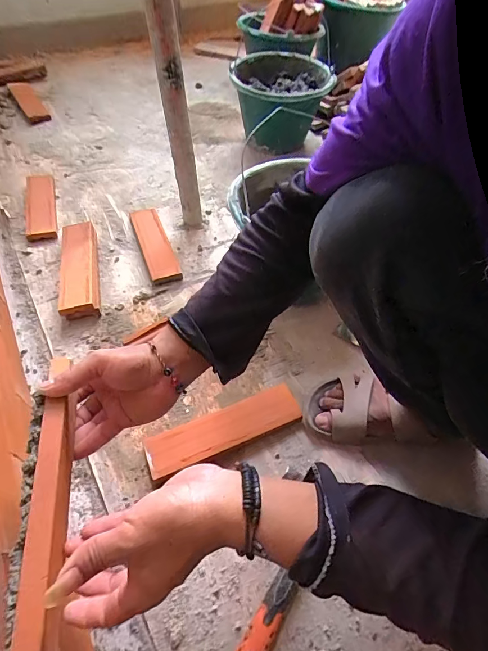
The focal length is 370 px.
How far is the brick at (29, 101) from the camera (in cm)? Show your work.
Edges: (15, 82), (42, 122)
Physical size ≈ 14.1 cm
Size in pixels = √((42 − 15)² + (122 − 82)²) = 48 px
Depth = focal length × physical size ÷ size in pixels = 370 × 14.1 ÷ 48 = 108.7 cm
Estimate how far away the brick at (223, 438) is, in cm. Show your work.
Edges: (147, 463), (294, 396)
Physical size ≈ 23.8 cm
Size in pixels = √((294 − 147)² + (463 − 396)²) = 162 px
Depth = focal length × physical size ÷ size in pixels = 370 × 23.8 ÷ 162 = 54.4 cm
